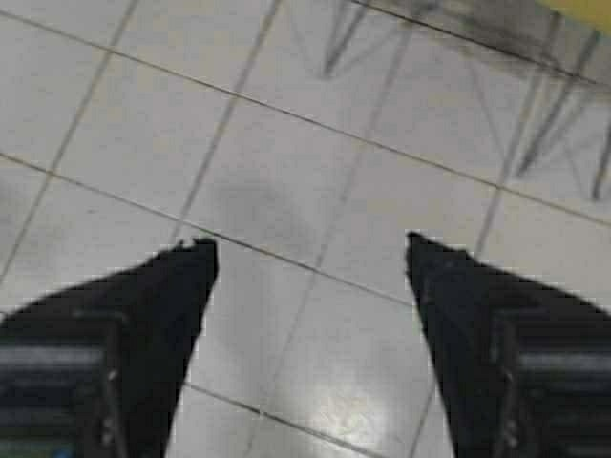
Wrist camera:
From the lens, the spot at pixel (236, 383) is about 1117 millimeters away.
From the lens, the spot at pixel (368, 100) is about 1217 millimeters away.
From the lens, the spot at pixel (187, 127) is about 1193 millimeters away.
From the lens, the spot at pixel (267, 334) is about 1134 millimeters away.
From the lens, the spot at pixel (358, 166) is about 1195 millimeters away.
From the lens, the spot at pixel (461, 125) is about 1215 millimeters away.
